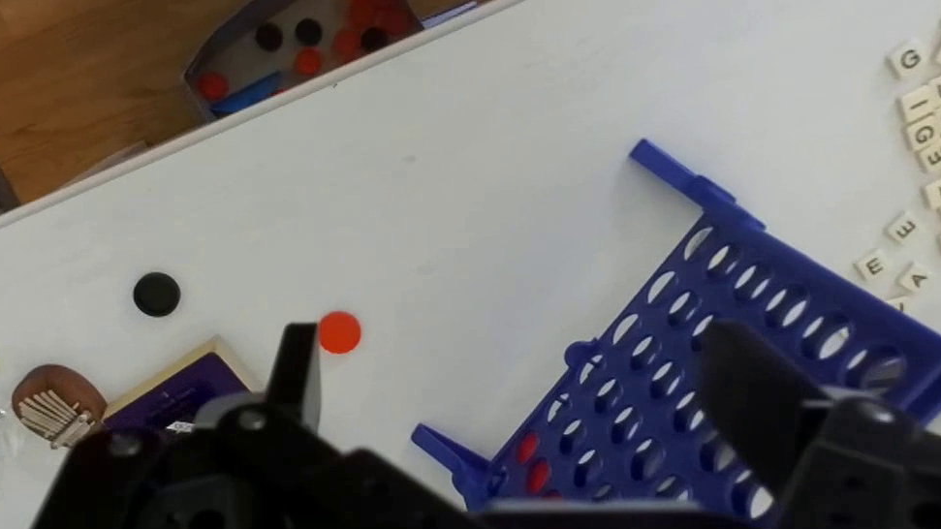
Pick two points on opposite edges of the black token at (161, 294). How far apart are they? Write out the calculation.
Physical span: about 3.3 cm
Endpoints: (133, 294), (180, 294)
Apparent span = 180 - 133 = 47 px
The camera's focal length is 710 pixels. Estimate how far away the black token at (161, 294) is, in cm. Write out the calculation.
Distance = focal length * physical span / apparent span = 710 * 3.3 / 47 = 49.9 cm
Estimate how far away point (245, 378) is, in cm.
50.6
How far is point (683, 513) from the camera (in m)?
0.10
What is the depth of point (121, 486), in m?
0.10
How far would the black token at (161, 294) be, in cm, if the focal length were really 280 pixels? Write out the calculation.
Distance = focal length * physical span / apparent span = 280 * 3.3 / 47 = 19.7 cm
